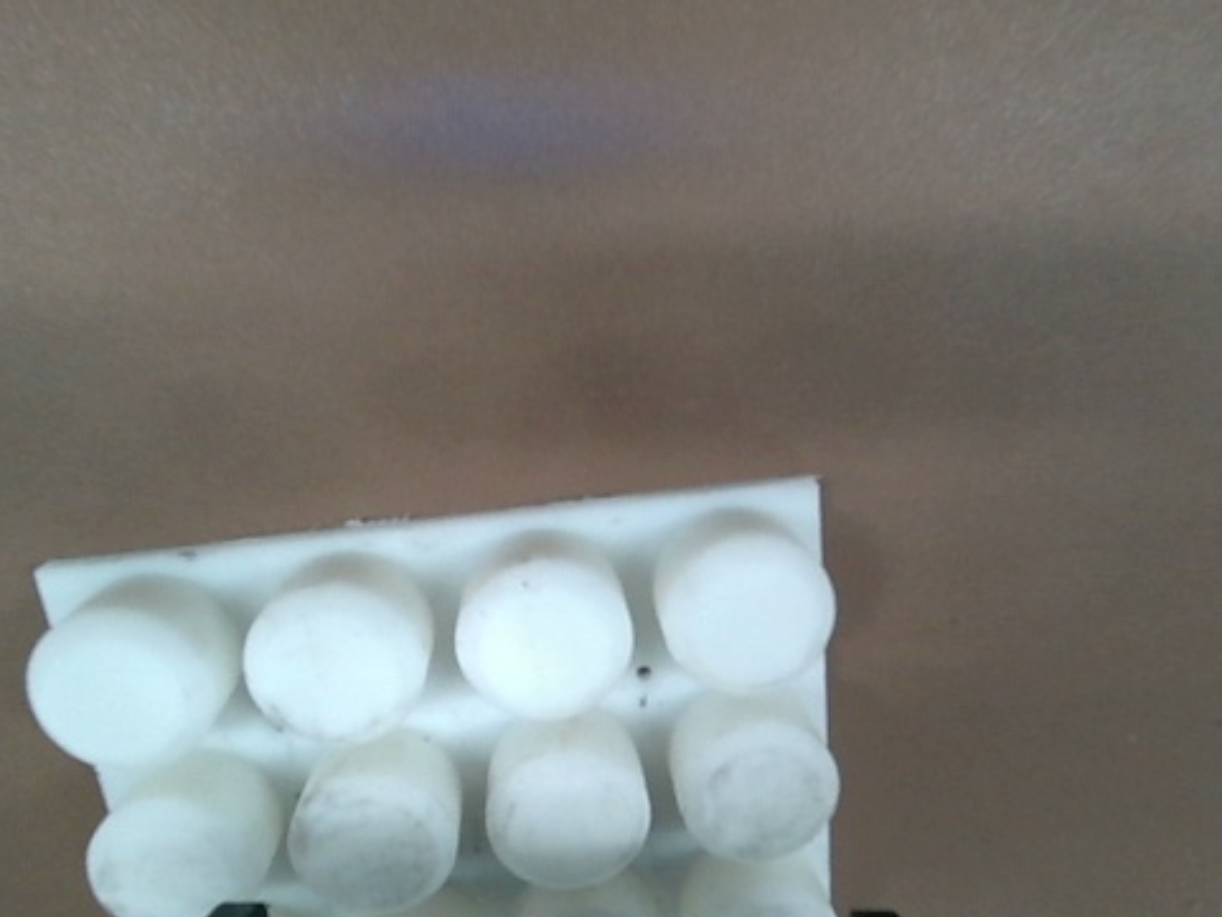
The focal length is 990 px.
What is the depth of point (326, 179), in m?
0.144
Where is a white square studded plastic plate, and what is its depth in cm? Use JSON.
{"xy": [509, 760], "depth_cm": 16.4}
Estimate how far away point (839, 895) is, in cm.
19.7
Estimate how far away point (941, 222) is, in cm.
15.5
